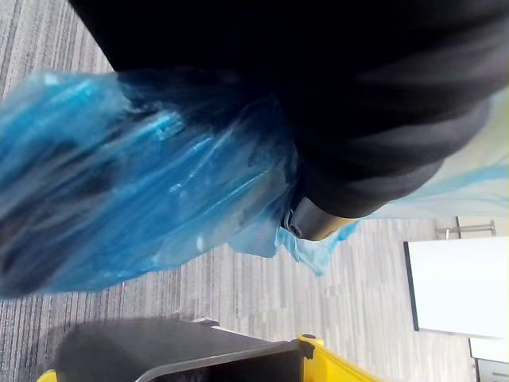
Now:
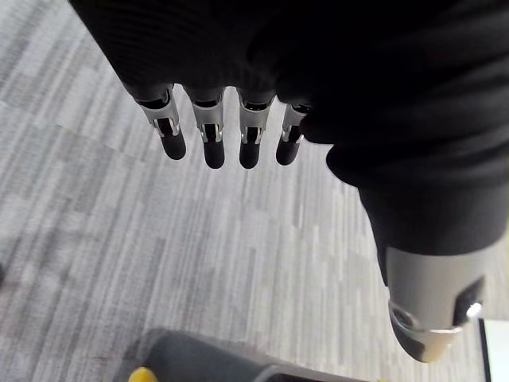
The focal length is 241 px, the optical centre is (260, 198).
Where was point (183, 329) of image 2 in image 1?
[97, 319]
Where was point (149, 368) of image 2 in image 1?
[55, 368]
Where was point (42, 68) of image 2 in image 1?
out of view
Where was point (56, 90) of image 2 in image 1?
out of view
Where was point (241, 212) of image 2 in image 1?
hidden
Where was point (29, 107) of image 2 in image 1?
out of view
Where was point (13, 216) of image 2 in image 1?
out of view
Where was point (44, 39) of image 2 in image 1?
out of view
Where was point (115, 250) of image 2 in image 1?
out of view
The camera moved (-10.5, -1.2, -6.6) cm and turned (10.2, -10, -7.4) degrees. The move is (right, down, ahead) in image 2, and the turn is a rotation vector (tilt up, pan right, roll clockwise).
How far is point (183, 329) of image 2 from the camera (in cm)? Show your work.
Match in image 1: (97, 319)
Lens distortion: small
Without the rotation = (97, 319) rotated by (-10.2, 10, 7.4) degrees = (124, 341)
Parallax in x = 124 - 183 = -59 px
Pixels from centre = 124 - 260 = -136 px
Depth = (focal length * move right - pixels from centre * move ahead) / parallax = (241 * (-10.5) - (-136) * (-6.6)) / (-59) = (-2530.5 - 897.6) / (-59) = -3428.1 / (-59) = 58.1 cm
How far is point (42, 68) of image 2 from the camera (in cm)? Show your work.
Match in image 1: out of view, so can't triangulate
Estimated depth ≈ 50.1 cm
